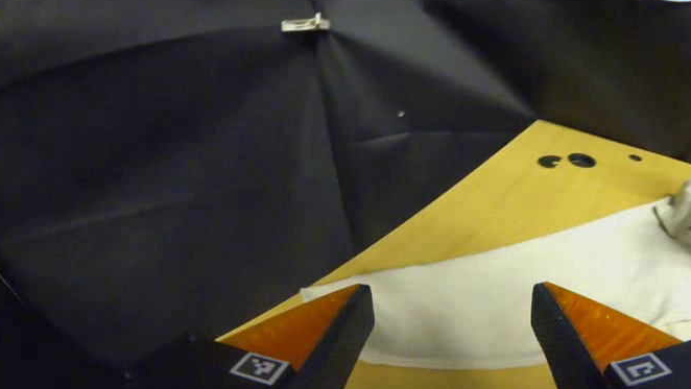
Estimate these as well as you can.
From the viewpoint of this photo, the point at (443, 171) is seventy-three centimetres away.
From the viewpoint of this photo, the point at (565, 278) is twenty-eight centimetres away.
From the viewpoint of this photo, the point at (545, 20) is forty-two centimetres away.
From the viewpoint of this photo, the point at (548, 146) is fifty-one centimetres away.
